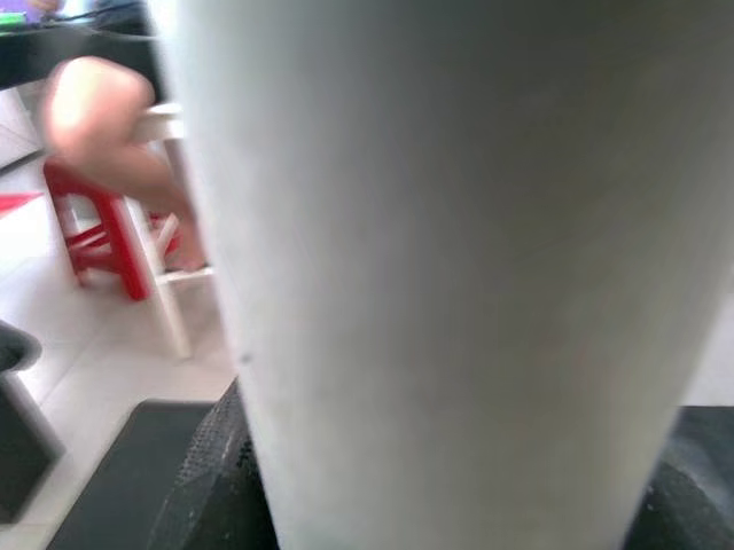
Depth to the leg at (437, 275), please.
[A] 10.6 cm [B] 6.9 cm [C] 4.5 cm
[C]

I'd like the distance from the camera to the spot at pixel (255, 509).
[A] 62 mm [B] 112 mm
[A]

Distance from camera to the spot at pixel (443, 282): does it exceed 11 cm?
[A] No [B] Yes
[A]

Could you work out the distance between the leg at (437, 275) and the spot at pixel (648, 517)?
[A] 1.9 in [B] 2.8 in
[A]

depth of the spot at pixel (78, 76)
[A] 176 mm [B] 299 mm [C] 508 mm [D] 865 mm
[D]

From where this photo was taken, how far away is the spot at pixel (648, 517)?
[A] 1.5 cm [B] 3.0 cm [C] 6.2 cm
[C]

